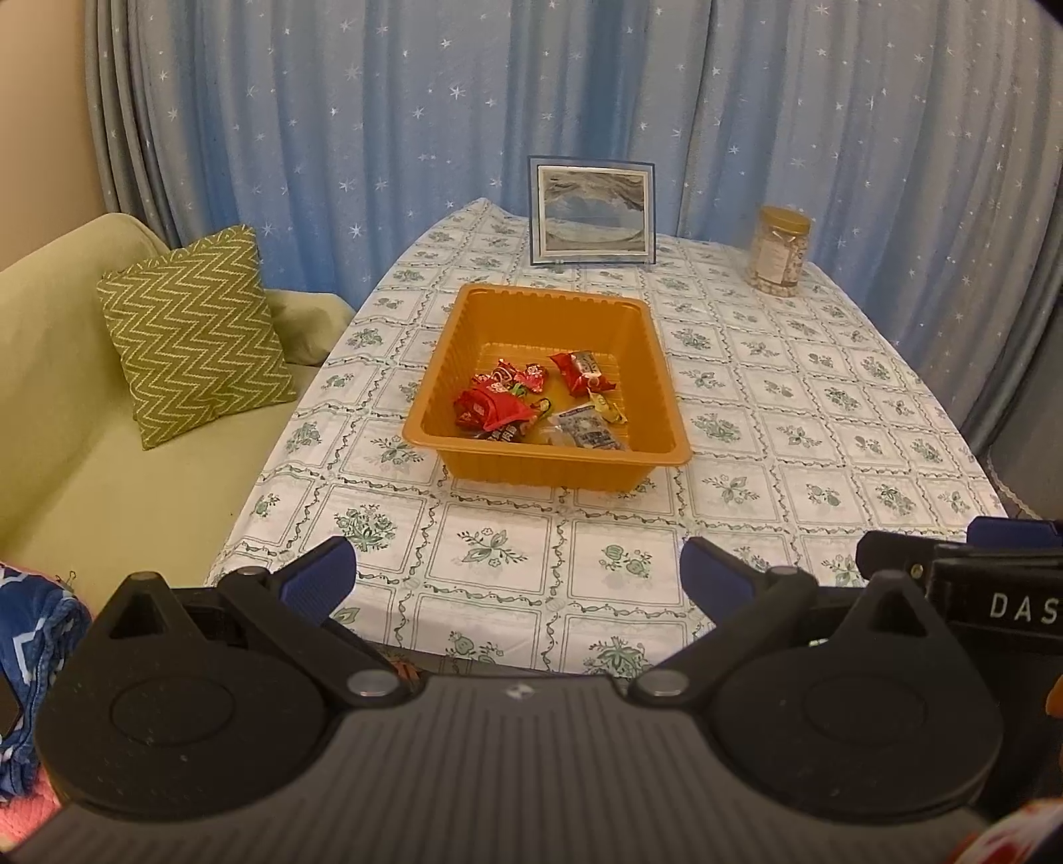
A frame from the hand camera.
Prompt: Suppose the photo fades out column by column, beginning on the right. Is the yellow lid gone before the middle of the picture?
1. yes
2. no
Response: 1.

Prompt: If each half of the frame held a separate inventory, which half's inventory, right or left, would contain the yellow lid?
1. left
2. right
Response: 2.

